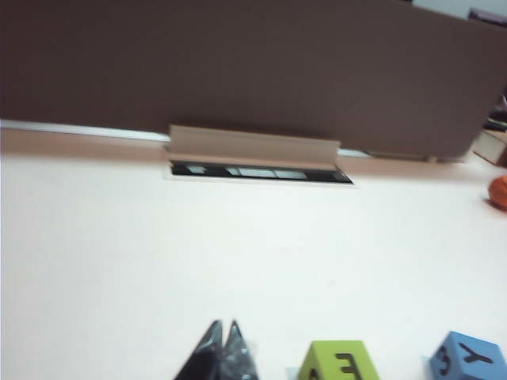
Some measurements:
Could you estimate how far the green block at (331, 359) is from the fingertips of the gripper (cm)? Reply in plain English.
The separation between the fingertips and the green block at (331, 359) measures 25.5 centimetres.
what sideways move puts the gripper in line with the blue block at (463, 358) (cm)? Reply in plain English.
The side offset from the fingertips to the blue block at (463, 358) works out to 20.3 centimetres right.
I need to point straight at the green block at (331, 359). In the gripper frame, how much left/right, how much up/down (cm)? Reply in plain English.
The sideways and vertical offset from the gripper's axis to the green block at (331, 359) is 7.0 centimetres right and 20.2 centimetres down.
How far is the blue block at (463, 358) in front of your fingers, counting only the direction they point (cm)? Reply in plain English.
The approach depth from the fingertips to the blue block at (463, 358) is about 16.2 centimetres.
